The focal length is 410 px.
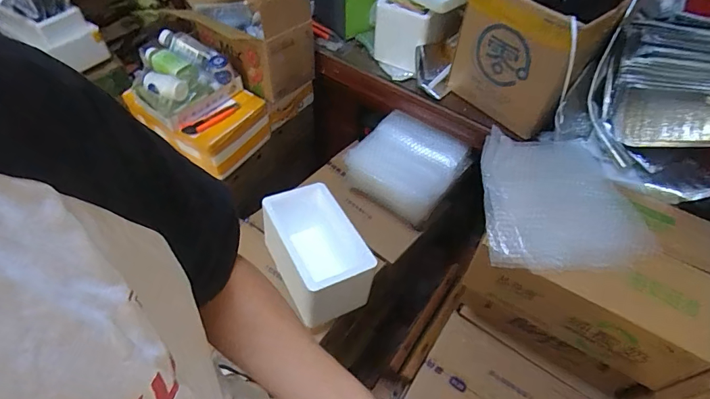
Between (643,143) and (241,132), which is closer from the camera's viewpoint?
(643,143)

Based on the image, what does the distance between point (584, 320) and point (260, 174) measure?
3.427 feet

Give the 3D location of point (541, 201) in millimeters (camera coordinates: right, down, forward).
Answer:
(354, 3, 783)

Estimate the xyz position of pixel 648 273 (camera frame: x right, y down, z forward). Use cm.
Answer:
(50.1, 12.6, 70.7)

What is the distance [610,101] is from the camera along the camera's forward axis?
0.915 m

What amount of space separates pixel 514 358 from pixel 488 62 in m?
0.675

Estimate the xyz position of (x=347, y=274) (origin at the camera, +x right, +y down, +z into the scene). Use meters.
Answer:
(-0.016, 0.154, 0.855)

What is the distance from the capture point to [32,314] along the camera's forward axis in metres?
0.187

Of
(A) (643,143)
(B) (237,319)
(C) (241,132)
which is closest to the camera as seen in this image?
(B) (237,319)

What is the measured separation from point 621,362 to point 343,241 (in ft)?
1.939

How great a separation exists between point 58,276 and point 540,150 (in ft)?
2.897

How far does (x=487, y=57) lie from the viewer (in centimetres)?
94.1

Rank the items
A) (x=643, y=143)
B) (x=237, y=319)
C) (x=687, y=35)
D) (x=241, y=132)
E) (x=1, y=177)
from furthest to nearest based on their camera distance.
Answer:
(x=241, y=132)
(x=643, y=143)
(x=687, y=35)
(x=237, y=319)
(x=1, y=177)

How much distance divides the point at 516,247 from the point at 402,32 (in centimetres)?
59.1

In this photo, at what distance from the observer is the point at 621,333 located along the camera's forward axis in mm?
711

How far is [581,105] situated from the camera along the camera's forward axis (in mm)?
973

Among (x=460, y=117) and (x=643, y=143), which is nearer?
(x=643, y=143)

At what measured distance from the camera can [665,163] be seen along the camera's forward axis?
0.839 meters

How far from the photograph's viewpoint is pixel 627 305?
2.258 feet

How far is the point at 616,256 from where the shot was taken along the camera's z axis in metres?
0.719

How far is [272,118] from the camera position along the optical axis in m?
1.194

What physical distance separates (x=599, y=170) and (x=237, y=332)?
2.751 ft

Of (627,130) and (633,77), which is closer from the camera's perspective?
(633,77)
